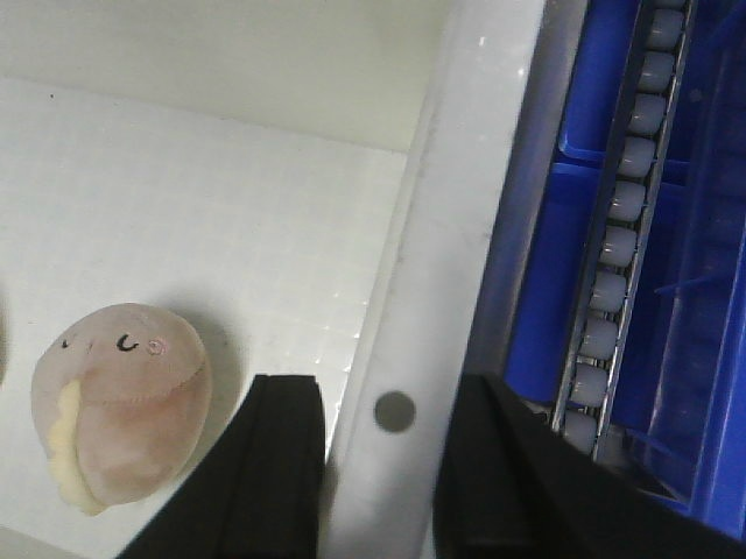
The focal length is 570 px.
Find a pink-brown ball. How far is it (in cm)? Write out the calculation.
Pixel: (122, 402)
Edges: (92, 313), (158, 491)
Apparent size = sqrt((158 - 92)^2 + (491 - 313)^2) = 190 px
True size: about 8.8 cm
Distance from the camera = focal length * true size / apparent size = 570 * 8.8 / 190 = 26.4 cm
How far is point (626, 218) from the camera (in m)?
0.435
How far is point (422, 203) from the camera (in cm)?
11.1
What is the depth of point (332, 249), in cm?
33.5
